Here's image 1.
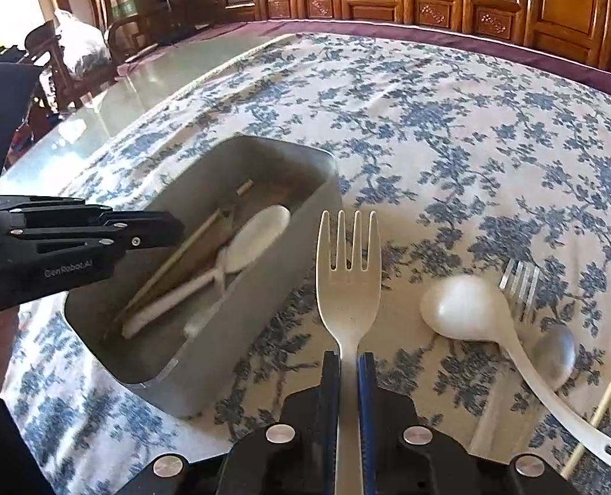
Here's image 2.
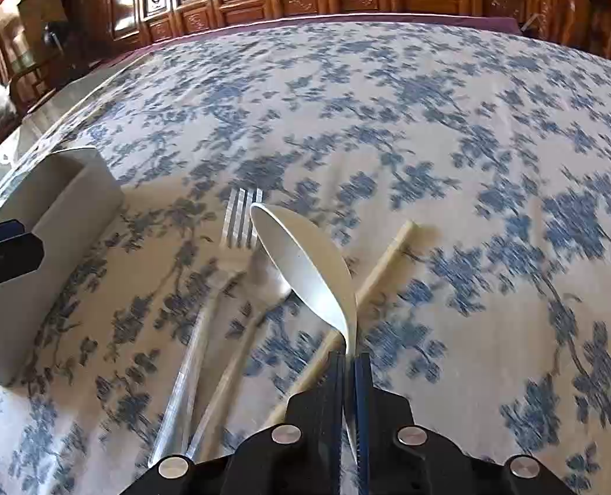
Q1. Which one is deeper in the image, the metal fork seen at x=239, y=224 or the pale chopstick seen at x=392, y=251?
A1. The metal fork

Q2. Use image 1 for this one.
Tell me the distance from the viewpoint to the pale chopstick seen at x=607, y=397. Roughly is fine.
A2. Approximately 6 in

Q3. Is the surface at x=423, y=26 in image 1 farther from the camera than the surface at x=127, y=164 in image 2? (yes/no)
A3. Yes

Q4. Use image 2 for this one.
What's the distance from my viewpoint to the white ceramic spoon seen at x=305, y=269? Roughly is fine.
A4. Approximately 6 in

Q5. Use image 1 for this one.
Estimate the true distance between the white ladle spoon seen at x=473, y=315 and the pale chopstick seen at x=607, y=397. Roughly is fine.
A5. Approximately 4 in

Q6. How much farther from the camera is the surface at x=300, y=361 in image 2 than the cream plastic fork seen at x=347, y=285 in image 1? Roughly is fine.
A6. 1 in

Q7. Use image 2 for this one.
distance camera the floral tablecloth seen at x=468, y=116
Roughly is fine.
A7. Approximately 11 in

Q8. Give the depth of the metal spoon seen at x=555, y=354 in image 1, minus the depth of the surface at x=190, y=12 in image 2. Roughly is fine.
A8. -43 in

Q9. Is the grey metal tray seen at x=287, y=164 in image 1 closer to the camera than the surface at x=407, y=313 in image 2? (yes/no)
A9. No

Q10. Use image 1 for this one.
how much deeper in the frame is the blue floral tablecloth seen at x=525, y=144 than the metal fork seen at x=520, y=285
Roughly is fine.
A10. Approximately 4 in

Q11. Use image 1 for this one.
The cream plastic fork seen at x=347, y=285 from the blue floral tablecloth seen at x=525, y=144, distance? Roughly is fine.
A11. Approximately 13 in

